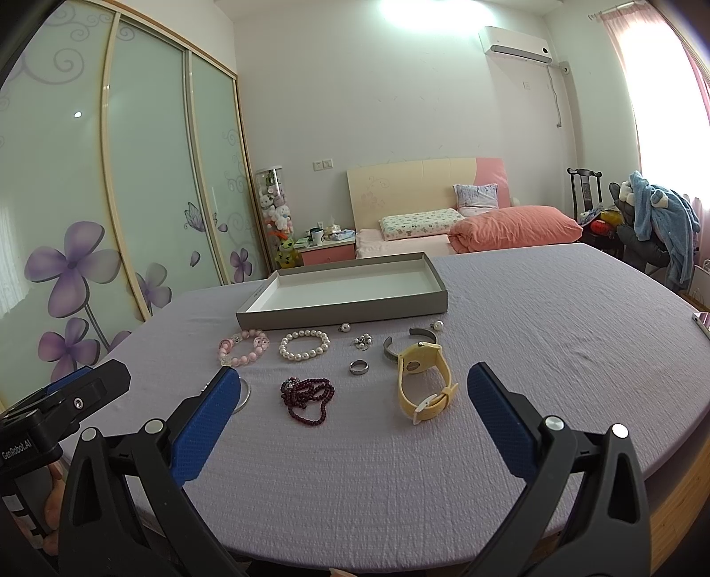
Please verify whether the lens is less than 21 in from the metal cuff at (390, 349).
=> yes
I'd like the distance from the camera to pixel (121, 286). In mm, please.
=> 820 mm
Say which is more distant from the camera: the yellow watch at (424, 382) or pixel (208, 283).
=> pixel (208, 283)
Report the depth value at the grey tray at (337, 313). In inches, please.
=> 15.2 in
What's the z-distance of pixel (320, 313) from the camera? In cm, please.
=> 38.9 cm
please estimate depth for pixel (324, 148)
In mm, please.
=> 2193 mm
